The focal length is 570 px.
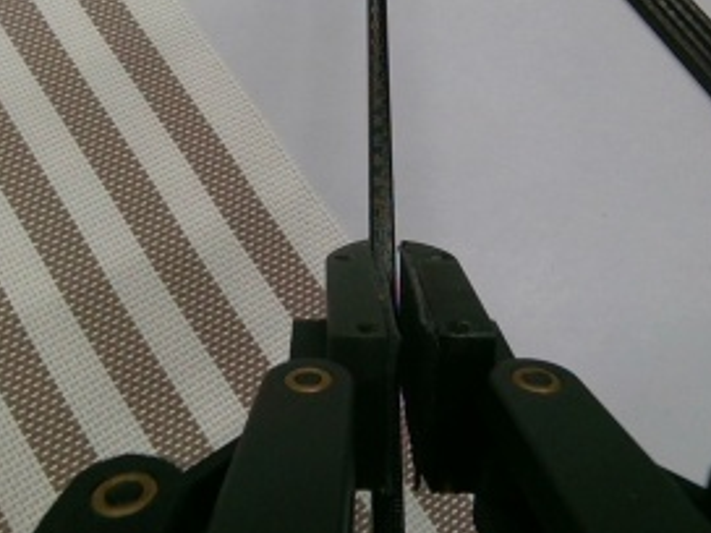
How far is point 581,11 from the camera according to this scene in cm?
20.1

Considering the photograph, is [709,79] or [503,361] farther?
[709,79]

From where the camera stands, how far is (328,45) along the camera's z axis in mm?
178

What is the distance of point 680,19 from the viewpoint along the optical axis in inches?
8.02

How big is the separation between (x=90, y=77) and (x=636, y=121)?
0.568ft

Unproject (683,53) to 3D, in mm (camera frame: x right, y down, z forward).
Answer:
(115, -75, 200)

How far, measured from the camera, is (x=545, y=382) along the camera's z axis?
7.2 cm

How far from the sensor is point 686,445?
16.0 centimetres

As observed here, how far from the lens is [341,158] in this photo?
16.7 cm

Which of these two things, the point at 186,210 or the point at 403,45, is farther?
the point at 403,45

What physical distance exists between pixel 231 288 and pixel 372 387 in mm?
80

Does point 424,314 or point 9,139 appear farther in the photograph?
point 9,139

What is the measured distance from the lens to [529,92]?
186 mm

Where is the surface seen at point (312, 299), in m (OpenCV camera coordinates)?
(-0.012, 0.009, 0.152)

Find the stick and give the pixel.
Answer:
(377, 103)

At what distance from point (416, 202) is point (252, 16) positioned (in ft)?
0.258

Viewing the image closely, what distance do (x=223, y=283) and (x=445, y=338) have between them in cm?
8.7

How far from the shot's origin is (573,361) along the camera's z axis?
16.2 centimetres
